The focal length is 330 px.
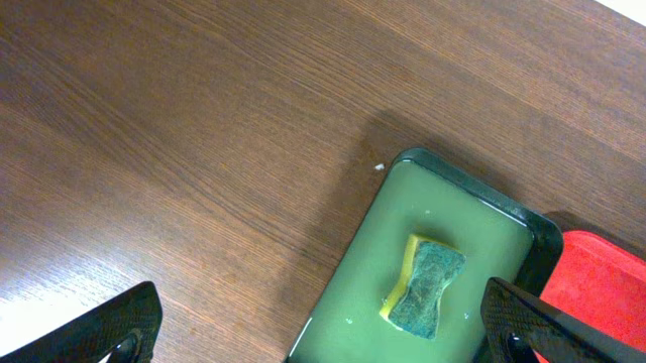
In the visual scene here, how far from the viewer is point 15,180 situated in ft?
1.13

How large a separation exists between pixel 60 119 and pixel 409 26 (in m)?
0.40

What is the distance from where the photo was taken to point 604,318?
351 millimetres

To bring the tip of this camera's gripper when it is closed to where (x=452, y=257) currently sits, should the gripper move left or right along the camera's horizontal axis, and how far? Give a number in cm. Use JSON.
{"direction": "right", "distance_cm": 12.9}

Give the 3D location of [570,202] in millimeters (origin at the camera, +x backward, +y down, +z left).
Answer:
(-361, 23, -275)

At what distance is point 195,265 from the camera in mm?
345

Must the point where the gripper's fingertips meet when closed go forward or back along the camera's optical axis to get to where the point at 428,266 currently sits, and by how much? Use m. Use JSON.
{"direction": "forward", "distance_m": 0.229}

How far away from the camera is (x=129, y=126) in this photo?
1.158 ft

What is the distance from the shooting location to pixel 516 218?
1.147 feet

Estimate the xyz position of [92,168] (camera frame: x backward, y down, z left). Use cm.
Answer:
(-34.9, -1.4, 24.9)

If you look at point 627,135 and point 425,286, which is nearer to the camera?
point 425,286

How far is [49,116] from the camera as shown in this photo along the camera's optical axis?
35.1 centimetres

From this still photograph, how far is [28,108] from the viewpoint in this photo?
35.1cm

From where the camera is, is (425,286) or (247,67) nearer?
(425,286)

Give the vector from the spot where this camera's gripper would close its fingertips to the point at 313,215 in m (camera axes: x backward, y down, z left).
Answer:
(-0.257, 0.002, 0.010)

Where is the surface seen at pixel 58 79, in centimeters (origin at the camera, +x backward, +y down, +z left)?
(-35.4, -11.2, 29.1)

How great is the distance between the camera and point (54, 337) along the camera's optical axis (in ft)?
0.21

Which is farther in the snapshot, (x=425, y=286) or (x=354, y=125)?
(x=354, y=125)

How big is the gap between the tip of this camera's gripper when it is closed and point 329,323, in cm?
27.3

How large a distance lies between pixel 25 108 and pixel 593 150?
24.74 inches

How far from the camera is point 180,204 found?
0.35 meters

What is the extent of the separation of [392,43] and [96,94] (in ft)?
1.09

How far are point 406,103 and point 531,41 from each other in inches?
6.51

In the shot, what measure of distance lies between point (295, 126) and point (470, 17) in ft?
0.78

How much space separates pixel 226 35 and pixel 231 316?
12.03 inches
